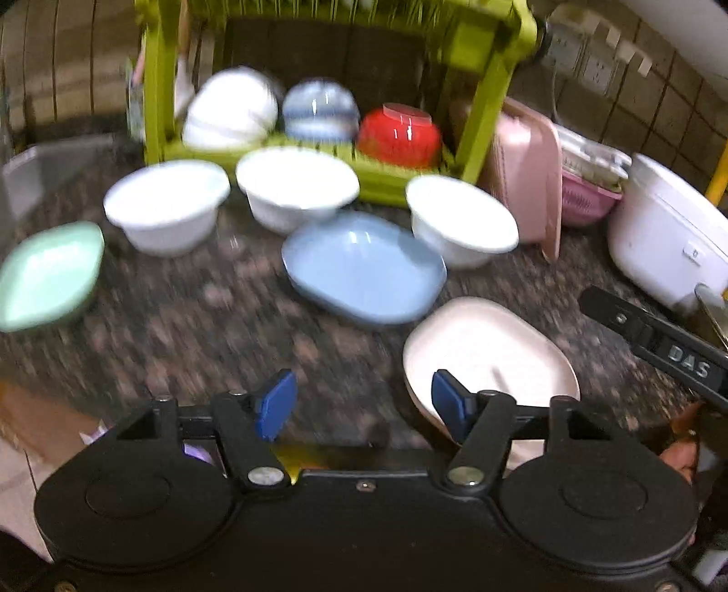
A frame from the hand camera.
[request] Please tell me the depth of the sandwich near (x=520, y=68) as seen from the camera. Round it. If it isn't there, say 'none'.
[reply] none
[request] Where in the image can you see the green rack? If it isn't there, say 'none'.
[reply] (x=482, y=114)
[request] Locate the granite counter with one point. If it isn't there, say 'none'.
[reply] (x=182, y=295)
